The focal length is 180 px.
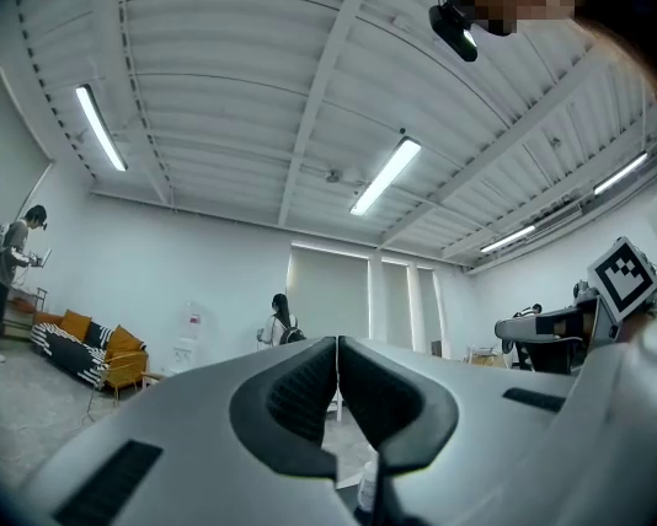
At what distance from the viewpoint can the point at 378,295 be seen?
3.819m

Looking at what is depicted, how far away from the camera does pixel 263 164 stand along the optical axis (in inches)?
87.39

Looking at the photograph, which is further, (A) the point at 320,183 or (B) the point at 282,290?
(B) the point at 282,290

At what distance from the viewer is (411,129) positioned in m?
1.629

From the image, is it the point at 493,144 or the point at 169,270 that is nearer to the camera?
the point at 493,144

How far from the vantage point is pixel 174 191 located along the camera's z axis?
2.652 metres

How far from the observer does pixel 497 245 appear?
3.209 m

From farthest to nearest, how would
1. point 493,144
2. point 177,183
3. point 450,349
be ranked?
1. point 450,349
2. point 177,183
3. point 493,144

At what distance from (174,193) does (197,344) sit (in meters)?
2.621

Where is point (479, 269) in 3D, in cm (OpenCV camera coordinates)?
(435.8, 27.3, 447.4)

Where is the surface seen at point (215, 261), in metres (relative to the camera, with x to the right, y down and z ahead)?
(-1.926, -0.007, 2.934)

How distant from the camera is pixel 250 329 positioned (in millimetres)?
2809

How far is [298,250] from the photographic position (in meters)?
3.584

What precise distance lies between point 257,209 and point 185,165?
140.9 centimetres

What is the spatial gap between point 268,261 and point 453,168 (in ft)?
10.751

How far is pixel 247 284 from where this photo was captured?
3.017 m

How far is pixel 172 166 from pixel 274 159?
1677 mm

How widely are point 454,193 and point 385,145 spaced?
129.1 cm

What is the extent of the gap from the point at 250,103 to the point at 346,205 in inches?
80.35

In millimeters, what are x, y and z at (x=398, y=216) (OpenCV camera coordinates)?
(1293, -852, 3241)

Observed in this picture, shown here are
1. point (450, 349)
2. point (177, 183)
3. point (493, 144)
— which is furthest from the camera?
point (450, 349)

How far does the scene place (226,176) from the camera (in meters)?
2.410

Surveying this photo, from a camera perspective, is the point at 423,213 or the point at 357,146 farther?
the point at 423,213
